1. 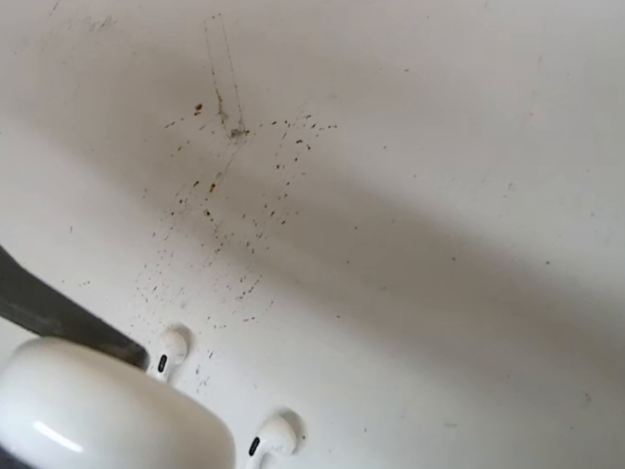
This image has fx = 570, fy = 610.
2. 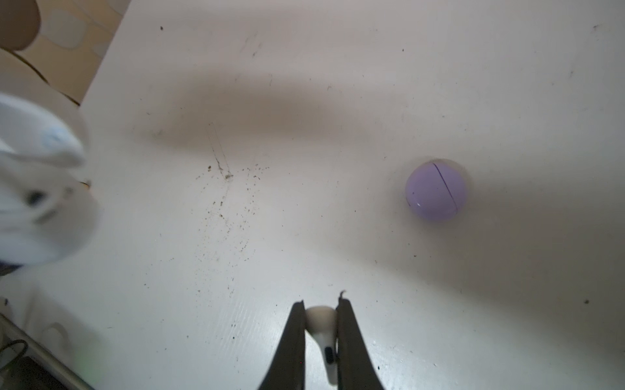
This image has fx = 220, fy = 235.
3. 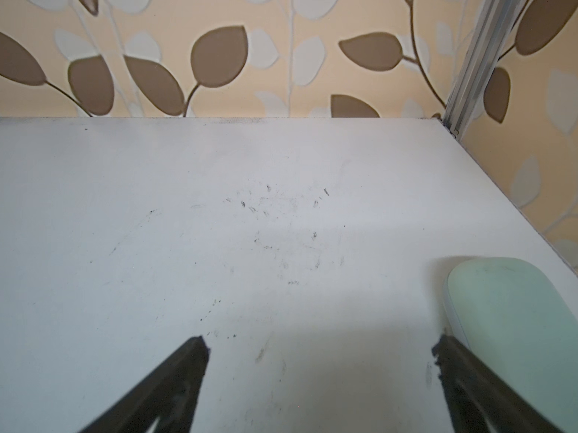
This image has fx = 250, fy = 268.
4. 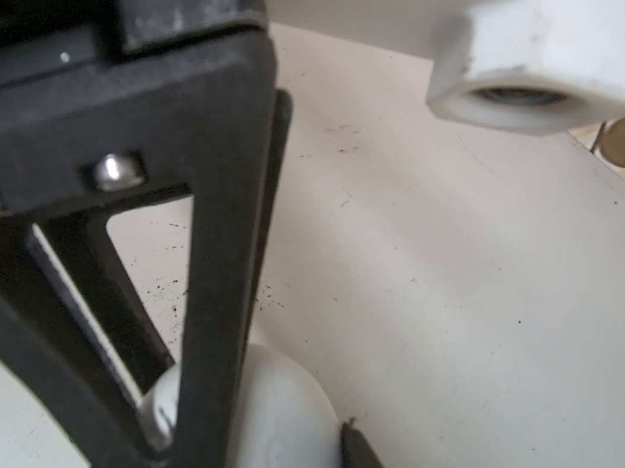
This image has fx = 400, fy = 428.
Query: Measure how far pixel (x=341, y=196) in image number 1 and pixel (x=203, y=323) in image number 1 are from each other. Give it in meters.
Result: 0.089 m
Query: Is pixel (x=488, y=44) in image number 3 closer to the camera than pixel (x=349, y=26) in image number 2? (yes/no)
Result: no
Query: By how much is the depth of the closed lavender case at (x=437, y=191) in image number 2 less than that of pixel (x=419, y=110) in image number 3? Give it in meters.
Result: 0.265 m
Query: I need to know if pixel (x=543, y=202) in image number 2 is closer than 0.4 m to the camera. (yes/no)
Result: yes
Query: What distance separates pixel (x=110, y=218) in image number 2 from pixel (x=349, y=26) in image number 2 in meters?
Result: 0.404 m
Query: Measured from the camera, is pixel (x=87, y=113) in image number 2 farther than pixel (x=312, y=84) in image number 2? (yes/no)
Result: yes
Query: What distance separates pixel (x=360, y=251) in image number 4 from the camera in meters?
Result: 0.346 m
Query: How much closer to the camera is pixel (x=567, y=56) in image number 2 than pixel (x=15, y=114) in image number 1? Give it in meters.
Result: 0.155 m
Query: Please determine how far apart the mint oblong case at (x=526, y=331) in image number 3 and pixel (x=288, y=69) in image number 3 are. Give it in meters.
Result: 0.442 m
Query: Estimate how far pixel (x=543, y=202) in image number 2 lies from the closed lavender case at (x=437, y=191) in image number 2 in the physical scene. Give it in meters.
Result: 0.091 m
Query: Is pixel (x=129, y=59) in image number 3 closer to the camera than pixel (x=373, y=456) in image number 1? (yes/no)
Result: no
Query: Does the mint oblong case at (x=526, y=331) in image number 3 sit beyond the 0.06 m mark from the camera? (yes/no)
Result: yes
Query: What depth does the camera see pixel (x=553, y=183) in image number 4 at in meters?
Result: 0.477 m
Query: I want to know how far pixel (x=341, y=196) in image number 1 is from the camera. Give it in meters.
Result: 0.280 m
